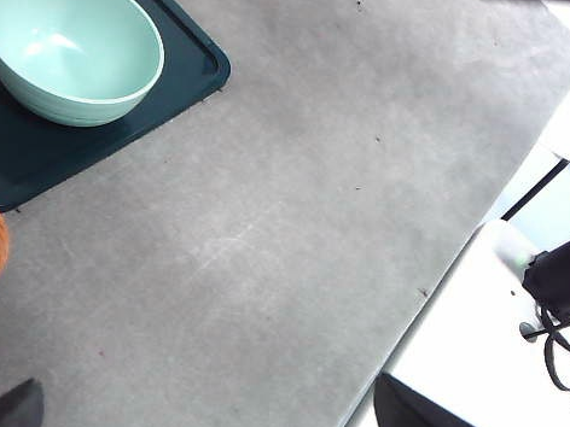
[request] Would the gripper's fingertips be past the bowl near <76, 51> after a 0.3 meters push forward?
[reply] No
[request] Lateral alignment with the bowl near <76, 51>: which direction should the gripper move?
[reply] Left
[request] To move away from the bowl near <76, 51>, should the gripper go up or down in the image?
[reply] Down
